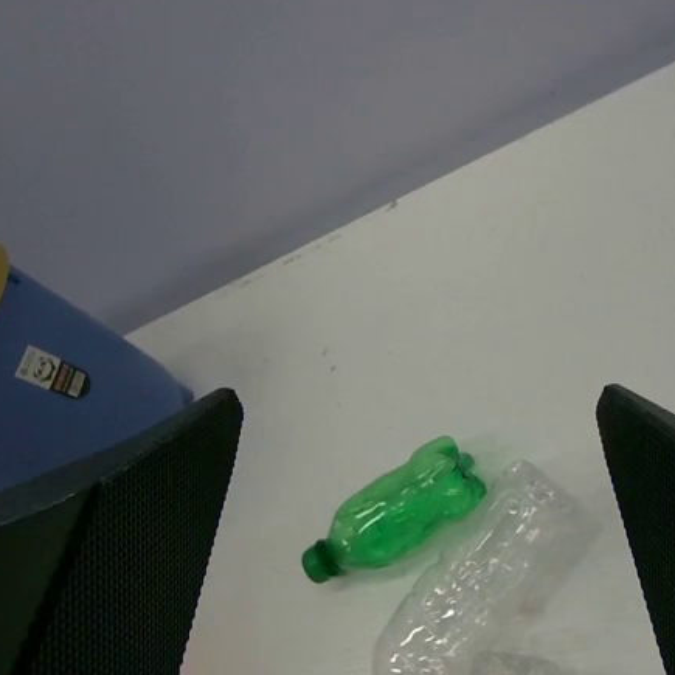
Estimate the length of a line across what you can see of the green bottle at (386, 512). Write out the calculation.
True size ≈ 6.1 cm
Edge pixels: (368, 486), (414, 552)
Size in the image = √((414 − 368)² + (552 − 486)²) = 80 px
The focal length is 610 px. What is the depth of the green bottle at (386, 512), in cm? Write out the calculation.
Depth = focal length × true size ÷ size in the image = 610 × 6.1 ÷ 80 = 46.5 cm
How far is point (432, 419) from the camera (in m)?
0.544
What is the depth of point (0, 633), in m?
0.065
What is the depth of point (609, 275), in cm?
53.0
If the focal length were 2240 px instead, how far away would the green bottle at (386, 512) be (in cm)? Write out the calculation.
Depth = focal length × true size ÷ size in the image = 2240 × 6.1 ÷ 80 = 170.8 cm
